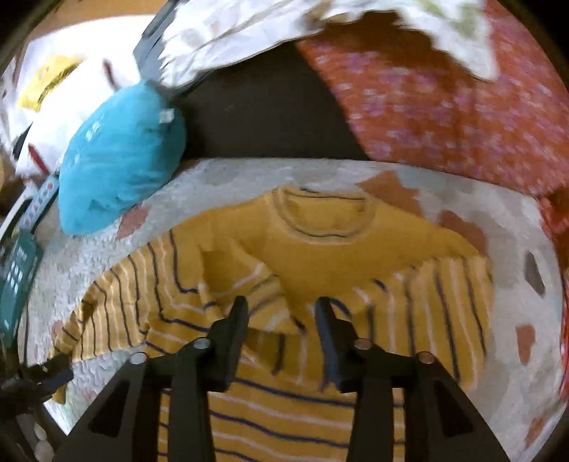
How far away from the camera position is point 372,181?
30.4cm

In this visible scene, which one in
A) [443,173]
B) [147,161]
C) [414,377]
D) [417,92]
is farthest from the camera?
[147,161]

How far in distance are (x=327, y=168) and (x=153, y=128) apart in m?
0.33

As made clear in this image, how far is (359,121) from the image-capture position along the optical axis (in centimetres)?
29.4

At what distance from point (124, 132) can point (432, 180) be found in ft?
1.81

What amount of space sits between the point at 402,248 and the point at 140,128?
18.20 inches

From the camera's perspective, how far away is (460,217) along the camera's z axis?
234 millimetres

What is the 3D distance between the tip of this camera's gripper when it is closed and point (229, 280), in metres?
0.13

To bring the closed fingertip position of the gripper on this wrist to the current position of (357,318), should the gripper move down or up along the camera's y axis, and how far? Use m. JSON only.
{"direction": "down", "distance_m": 0.032}

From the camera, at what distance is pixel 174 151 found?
1.260 ft

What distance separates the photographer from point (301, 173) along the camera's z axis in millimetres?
343

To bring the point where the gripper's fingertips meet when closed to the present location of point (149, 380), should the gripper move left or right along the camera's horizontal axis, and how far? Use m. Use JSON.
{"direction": "left", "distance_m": 0.048}

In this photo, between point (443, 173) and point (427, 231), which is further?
point (443, 173)

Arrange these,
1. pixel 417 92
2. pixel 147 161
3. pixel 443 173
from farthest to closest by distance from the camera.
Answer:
pixel 147 161
pixel 443 173
pixel 417 92

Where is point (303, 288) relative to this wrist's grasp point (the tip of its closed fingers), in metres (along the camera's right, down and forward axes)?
(0.022, 0.008, 0.093)

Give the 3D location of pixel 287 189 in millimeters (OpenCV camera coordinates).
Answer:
(9, -82, 314)

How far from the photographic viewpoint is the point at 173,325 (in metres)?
0.22

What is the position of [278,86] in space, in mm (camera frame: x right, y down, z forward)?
(-4, -255, 285)

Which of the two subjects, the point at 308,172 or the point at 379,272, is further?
the point at 308,172

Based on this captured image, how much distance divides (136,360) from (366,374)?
84mm

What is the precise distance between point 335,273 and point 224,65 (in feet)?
0.97

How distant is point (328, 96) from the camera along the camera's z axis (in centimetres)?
27.7

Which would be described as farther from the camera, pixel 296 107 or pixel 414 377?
pixel 296 107

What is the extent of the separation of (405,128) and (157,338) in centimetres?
45.4

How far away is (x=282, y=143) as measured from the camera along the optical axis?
0.37 metres

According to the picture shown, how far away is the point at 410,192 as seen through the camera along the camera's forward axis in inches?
10.90

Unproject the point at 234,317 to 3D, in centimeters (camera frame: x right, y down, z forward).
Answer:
(-2.2, 3.4, 9.6)
